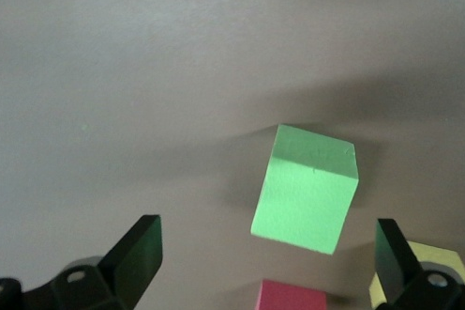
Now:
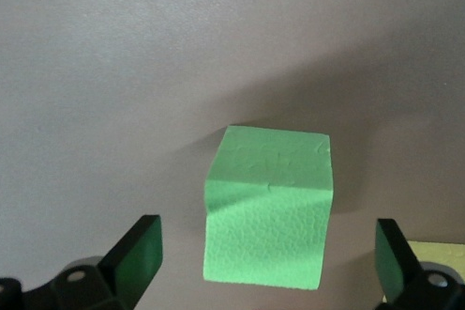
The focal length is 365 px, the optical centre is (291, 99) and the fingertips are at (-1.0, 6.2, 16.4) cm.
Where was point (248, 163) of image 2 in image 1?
[298, 152]
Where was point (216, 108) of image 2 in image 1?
[264, 108]
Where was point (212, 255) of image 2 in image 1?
[261, 216]
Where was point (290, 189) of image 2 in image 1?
[328, 173]
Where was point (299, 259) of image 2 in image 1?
[324, 227]
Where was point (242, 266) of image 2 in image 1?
[281, 226]
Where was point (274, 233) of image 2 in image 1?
[310, 205]
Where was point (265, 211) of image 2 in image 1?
[308, 187]
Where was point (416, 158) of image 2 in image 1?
[416, 172]
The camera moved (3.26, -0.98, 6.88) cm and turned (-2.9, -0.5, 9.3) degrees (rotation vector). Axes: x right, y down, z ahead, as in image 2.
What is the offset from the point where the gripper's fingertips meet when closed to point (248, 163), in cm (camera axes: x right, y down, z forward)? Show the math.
In image 1: (298, 152)
Lens distortion: small
With the camera's turn undone = (298, 152) rotated by (2.9, 0.5, -9.3) degrees = (308, 131)
Parallax in x = 308 − 248 = 60 px
Pixels from centre = 308 − 291 = 17 px
Depth = (focal length × move right − pixels from centre × move ahead) / parallax = (365 × 3.26 − 17 × 6.88) / 60 = (1189.9 − 116.96) / 60 = 1072.94 / 60 = 17.9 cm
Right of the camera = (x − centre x) × depth / focal length = (248 − 291) × 17.9 / 365 = -2.1 cm
Down from the camera = (y − centre y) × depth / focal length = (163 − 99) × 17.9 / 365 = 3.1 cm
From the fingertips = (right, down, depth) − fingertips = (-2.1, 3.1, 17.9) − (-1.0, 6.2, 16.4) = (-1.1, -3.1, 1.5) cm
If I closed now, would that point be between the fingertips? no
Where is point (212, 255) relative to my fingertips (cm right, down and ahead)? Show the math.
In image 1: (261, 216)
Lens distortion: small
With the camera's turn undone = (261, 216) rotated by (2.9, 0.5, -9.3) degrees = (282, 199)
Parallax in x = 282 − 212 = 70 px
Pixels from centre = 282 − 291 = -9 px
Depth = (focal length × move right − pixels from centre × move ahead) / parallax = (365 × 3.26 − (-9) × 6.88) / 70 = (1189.9 − (-61.92)) / 70 = 1251.82 / 70 = 17.9 cm
Right of the camera = (x − centre x) × depth / focal length = (212 − 291) × 17.9 / 365 = -3.9 cm
Down from the camera = (y − centre y) × depth / focal length = (255 − 99) × 17.9 / 365 = 7.7 cm
From the fingertips = (right, down, depth) − fingertips = (-3.9, 7.7, 17.9) − (-1.0, 6.2, 16.4) = (-2.9, 1.5, 1.5) cm
If I closed now, would that point be between the fingertips? maybe
